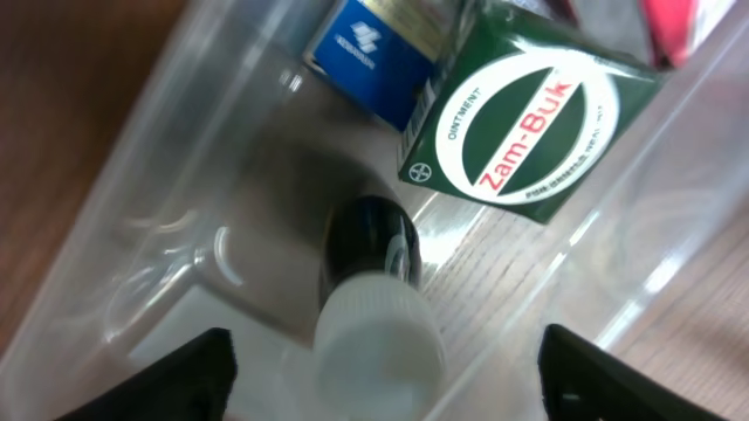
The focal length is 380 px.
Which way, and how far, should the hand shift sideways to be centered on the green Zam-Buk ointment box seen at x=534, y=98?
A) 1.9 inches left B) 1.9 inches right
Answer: B
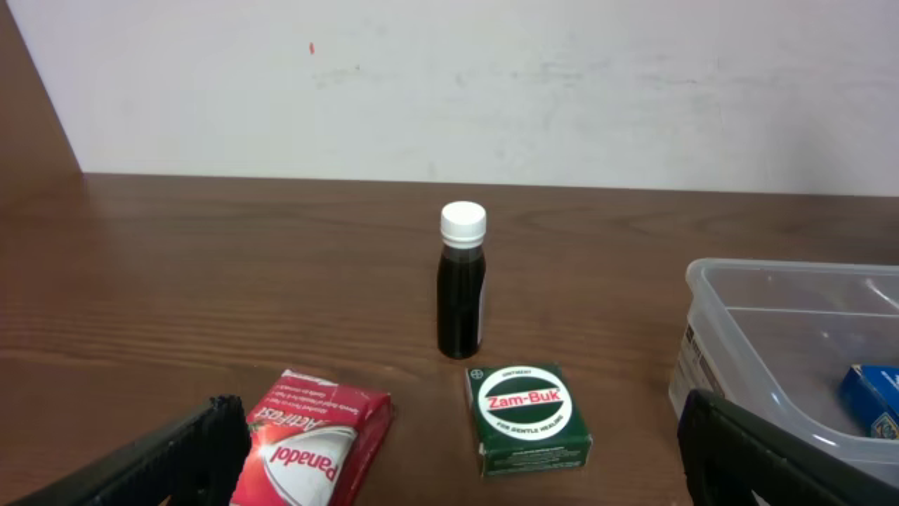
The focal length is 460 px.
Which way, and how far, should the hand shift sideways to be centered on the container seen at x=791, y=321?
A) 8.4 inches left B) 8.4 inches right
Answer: B
